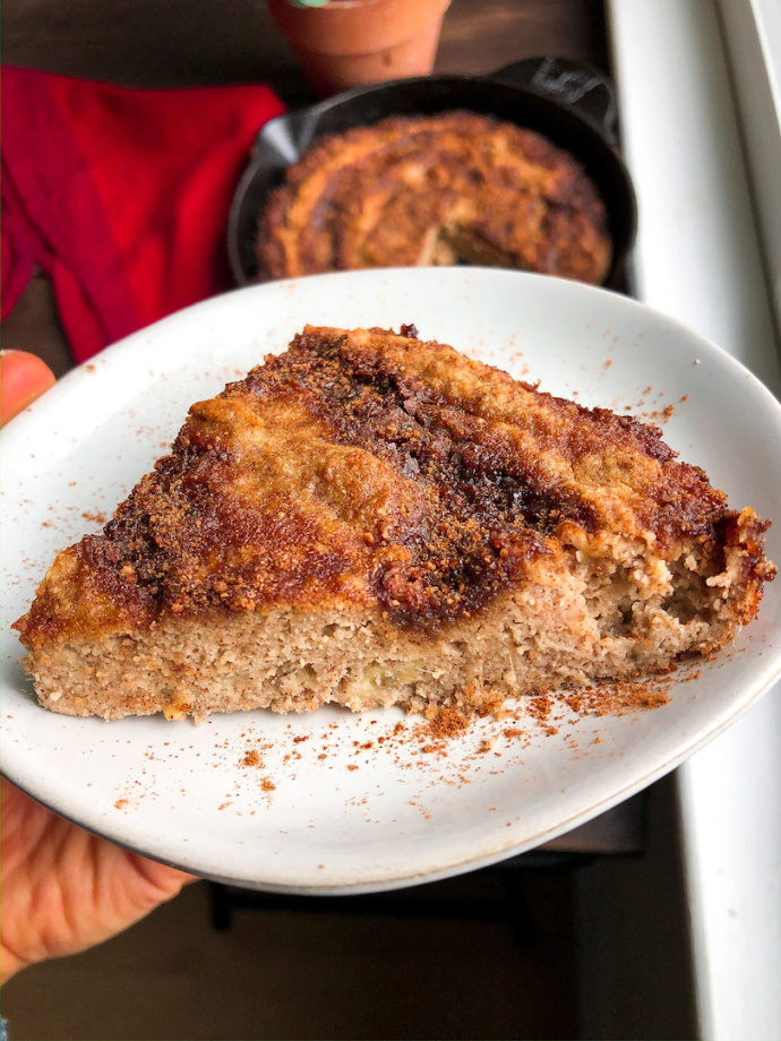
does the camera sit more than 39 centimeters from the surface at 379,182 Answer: Yep
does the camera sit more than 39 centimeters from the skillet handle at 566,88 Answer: Yep
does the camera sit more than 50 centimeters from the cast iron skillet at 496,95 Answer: Yep
